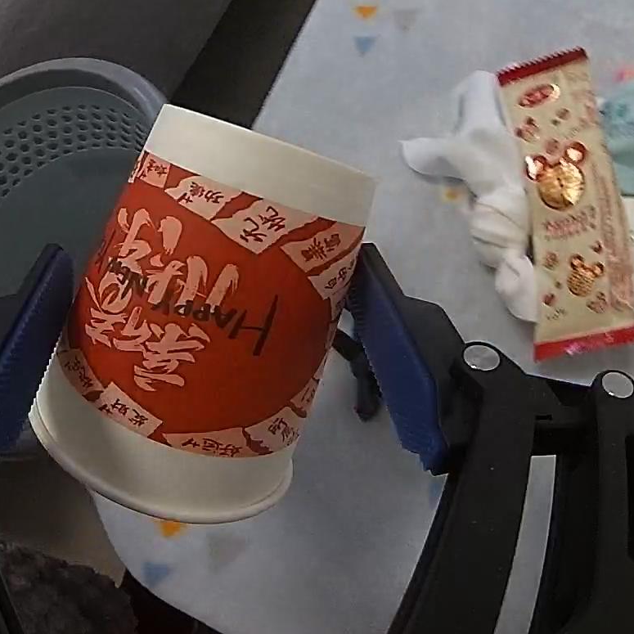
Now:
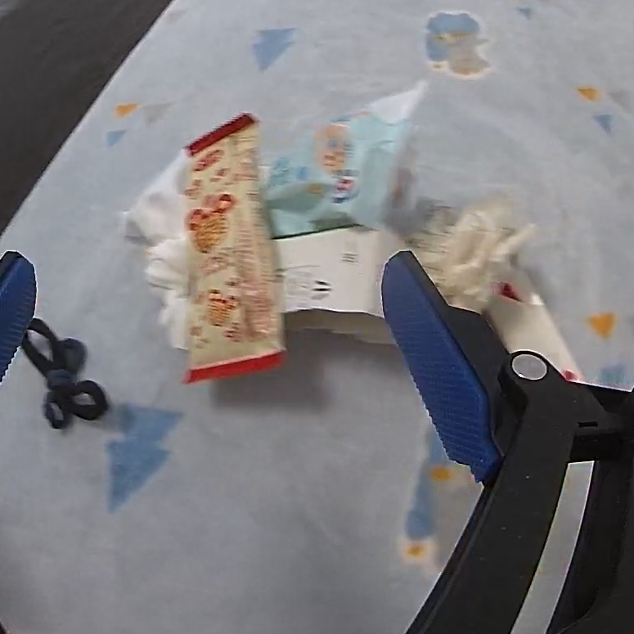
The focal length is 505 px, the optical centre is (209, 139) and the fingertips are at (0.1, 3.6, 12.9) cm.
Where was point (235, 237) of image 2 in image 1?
[594, 195]
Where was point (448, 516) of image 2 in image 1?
out of view
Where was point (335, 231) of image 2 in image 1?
out of view
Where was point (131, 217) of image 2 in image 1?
[437, 152]
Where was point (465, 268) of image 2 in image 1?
out of view
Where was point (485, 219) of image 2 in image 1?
out of view
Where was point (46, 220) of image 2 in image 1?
[298, 145]
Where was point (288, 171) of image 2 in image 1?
[633, 123]
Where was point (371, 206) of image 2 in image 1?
out of view
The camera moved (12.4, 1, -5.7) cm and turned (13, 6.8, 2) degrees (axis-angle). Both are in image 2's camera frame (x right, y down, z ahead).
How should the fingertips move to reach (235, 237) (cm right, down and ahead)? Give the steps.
In image 1: (594, 195)
Lens distortion: too large to triangulate
Estimated depth ~ 22.1 cm
Right of the camera = (x - centre x) * depth / focal length = (235 - 209) * 22.1 / 505 = 1.1 cm
Down from the camera = (y - centre y) * depth / focal length = (237 - 139) * 22.1 / 505 = 4.3 cm
From the fingertips = (right, down, depth) - fingertips = (1.1, 4.3, 22.1) - (0.1, 3.6, 12.9) = (1.0, 0.7, 9.2) cm
If I closed now, would that point be between the fingertips? no
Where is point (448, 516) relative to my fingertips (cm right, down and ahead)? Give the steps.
In image 1: out of view, so can't triangulate
Estimated depth ~ 14.5 cm
Right of the camera ~ 9.8 cm
Down from the camera ~ 15.4 cm
From the fingertips = (right, down, depth) - fingertips = (9.8, 15.4, 14.5) - (0.1, 3.6, 12.9) = (9.7, 11.8, 1.6) cm
If I closed now, would that point be between the fingertips? no
